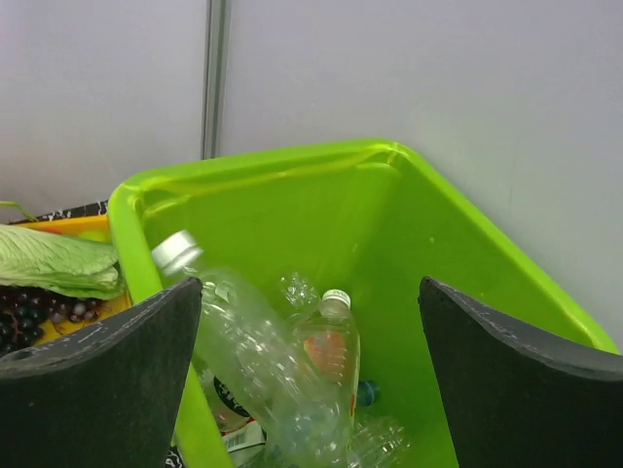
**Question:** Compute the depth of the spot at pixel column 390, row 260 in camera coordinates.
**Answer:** Looks like 44.8 centimetres.

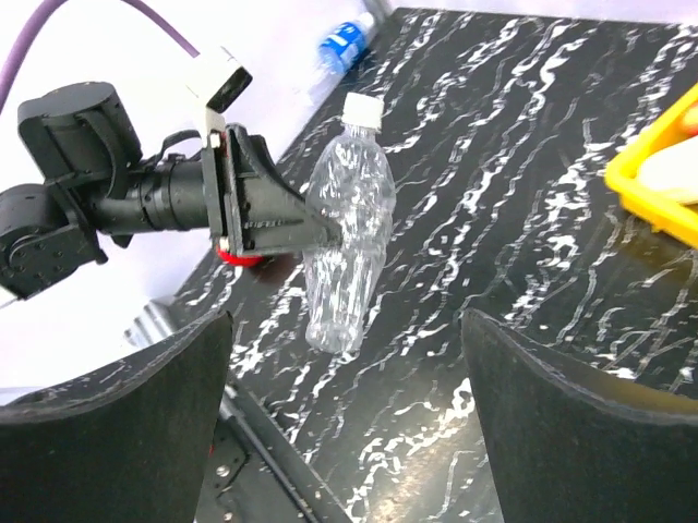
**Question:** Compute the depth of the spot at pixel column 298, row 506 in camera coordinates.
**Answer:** Looks like 50.0 centimetres.

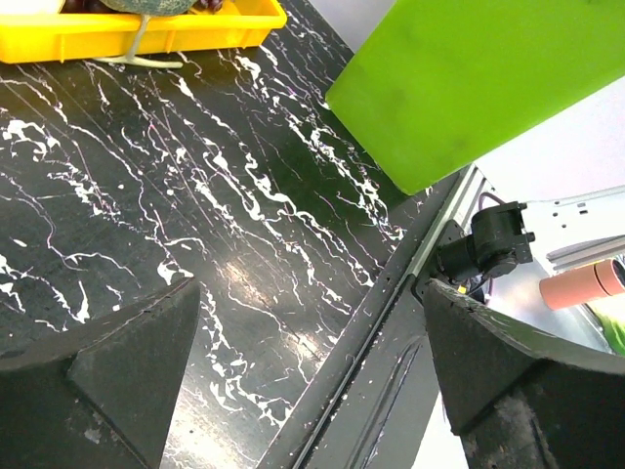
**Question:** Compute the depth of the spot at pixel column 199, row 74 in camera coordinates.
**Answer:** Looks like 50.4 centimetres.

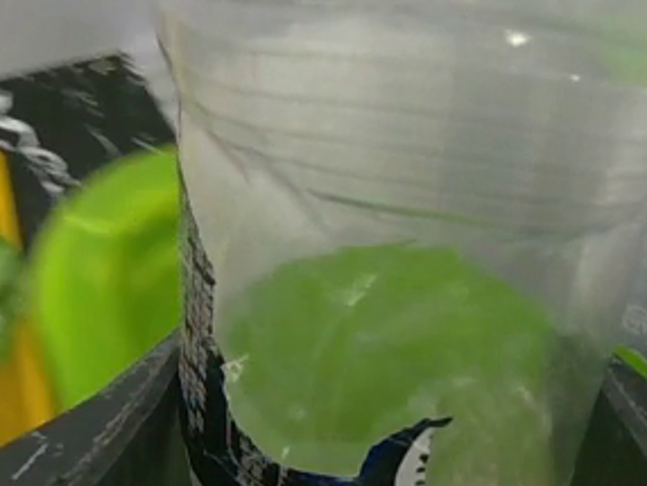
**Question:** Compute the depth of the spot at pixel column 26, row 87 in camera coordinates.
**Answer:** Looks like 73.4 centimetres.

